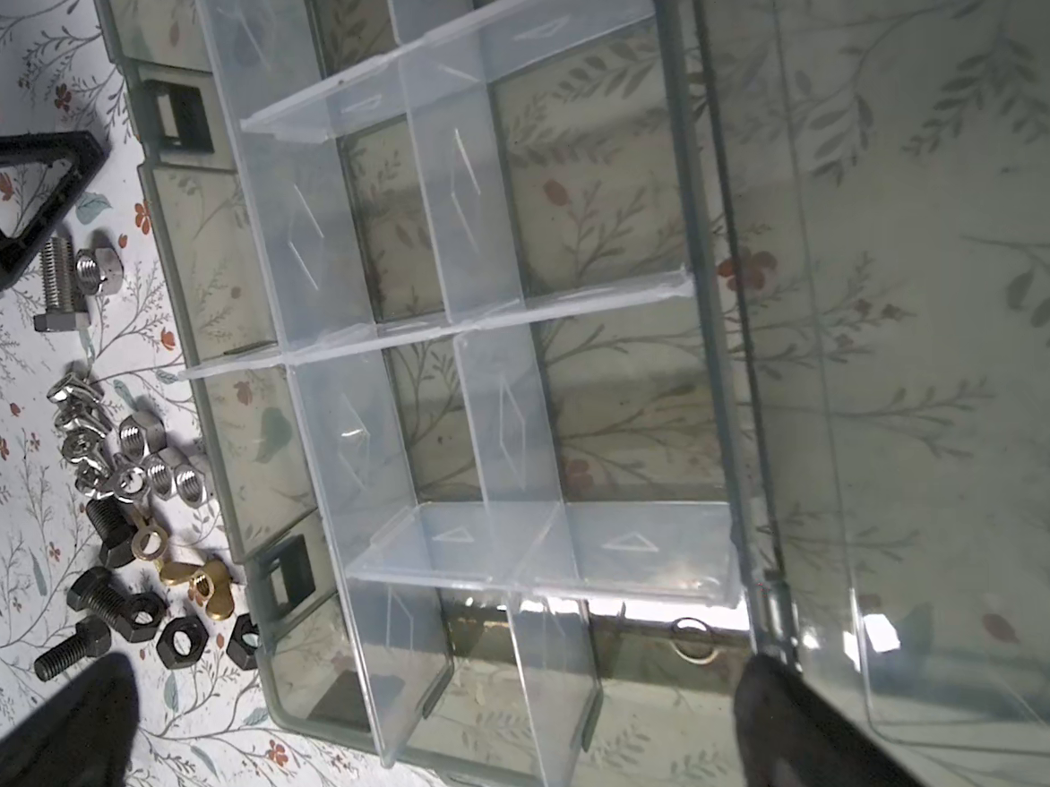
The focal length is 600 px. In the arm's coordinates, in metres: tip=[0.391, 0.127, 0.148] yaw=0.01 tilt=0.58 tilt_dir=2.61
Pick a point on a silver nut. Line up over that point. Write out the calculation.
Silver nut: pixel (95, 260)
Spot straight below the gripper: (624, 432)
Error right in the picture: about -0.275 m
Error up in the picture: about 0.051 m
Picture right, in the arm's axes = (cos(yaw), sin(yaw)) = (cos(0.01), sin(0.01)) = (1.000, 0.010)
Picture up, in the arm's axes = (-sin(yaw), cos(yaw)) = (-0.010, 1.000)
Move = error right * picture right + error up * picture up = -0.275 * (1.000, 0.010) + 0.051 * (-0.010, 1.000) = (-0.276, 0.048) m
Goal = tip + move = (0.391, 0.127) + (-0.276, 0.048) = (0.115, 0.175) m
Distance to move = sqrt((-0.276)^2 + 0.048^2) = 0.280 m
Lined up already (within 0.02 m)? 0.280 >= 0.02, so no
